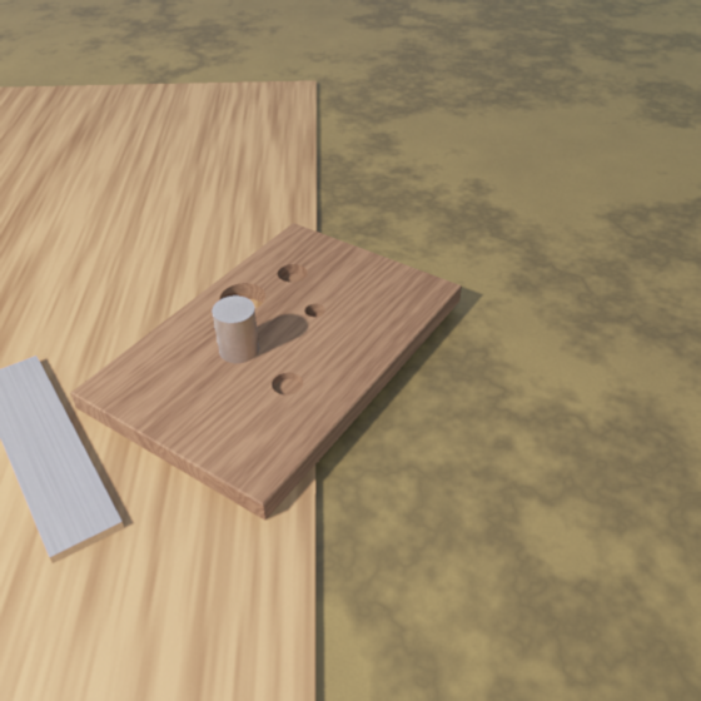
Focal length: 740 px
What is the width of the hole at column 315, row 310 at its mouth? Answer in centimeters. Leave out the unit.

0.9

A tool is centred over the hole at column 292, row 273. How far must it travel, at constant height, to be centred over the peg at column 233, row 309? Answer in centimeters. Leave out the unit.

5.1

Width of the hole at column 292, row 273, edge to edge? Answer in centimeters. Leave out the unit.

1.3

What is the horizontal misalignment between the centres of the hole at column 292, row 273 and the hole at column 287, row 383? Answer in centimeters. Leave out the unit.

6.6

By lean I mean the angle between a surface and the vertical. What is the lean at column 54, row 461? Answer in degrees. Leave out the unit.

90

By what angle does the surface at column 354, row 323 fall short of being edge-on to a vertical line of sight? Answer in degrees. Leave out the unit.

90

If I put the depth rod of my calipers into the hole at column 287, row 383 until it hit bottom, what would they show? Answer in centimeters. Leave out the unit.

0.4

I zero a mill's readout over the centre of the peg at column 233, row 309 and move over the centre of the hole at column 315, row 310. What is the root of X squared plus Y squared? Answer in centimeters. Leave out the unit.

3.6

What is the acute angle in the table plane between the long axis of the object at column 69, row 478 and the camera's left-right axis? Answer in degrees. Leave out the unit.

56

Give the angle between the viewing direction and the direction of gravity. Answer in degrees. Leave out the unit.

47

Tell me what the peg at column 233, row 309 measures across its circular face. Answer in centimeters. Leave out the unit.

1.5

